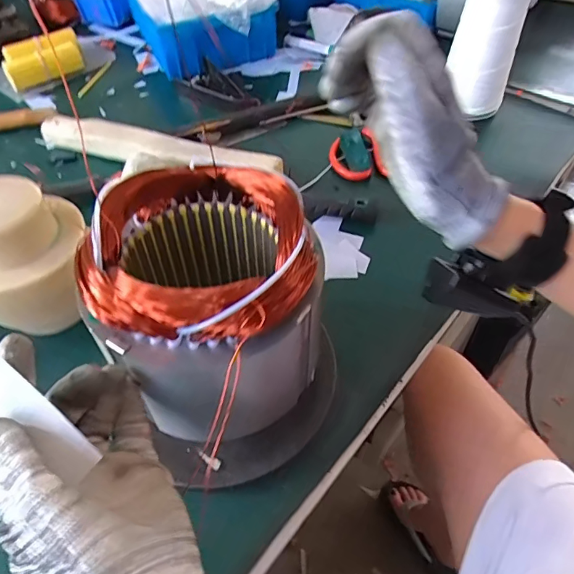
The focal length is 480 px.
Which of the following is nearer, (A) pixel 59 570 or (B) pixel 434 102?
(A) pixel 59 570

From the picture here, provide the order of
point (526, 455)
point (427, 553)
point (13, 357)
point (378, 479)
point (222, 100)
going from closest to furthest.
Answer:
point (13, 357)
point (526, 455)
point (222, 100)
point (427, 553)
point (378, 479)

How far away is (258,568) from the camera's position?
1.082 ft

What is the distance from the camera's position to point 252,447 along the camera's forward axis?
369 mm

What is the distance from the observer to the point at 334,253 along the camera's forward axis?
19.75 inches

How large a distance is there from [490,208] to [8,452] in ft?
0.914

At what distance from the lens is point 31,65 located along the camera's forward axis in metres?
0.696

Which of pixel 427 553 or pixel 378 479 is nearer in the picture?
pixel 427 553

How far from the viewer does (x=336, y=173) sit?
58.1 cm

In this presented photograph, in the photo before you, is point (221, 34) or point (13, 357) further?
point (221, 34)

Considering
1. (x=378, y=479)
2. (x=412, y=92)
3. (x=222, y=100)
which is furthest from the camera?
(x=378, y=479)

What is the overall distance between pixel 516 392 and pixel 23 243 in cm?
112.3

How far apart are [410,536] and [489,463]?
0.467m

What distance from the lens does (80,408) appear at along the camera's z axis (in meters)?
0.258

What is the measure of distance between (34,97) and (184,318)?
0.625 m

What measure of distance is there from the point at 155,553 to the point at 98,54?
806 mm

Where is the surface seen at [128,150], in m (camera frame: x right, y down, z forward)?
(-0.197, -0.169, 0.591)

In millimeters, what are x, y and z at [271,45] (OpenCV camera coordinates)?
(-23, -373, 736)

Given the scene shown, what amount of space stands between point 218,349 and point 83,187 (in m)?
0.378

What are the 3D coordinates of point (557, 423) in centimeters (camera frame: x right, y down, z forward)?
(65.1, 32.9, 114.6)

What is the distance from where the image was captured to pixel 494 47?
553 millimetres

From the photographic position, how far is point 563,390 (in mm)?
1121

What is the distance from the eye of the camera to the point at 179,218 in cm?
34.3
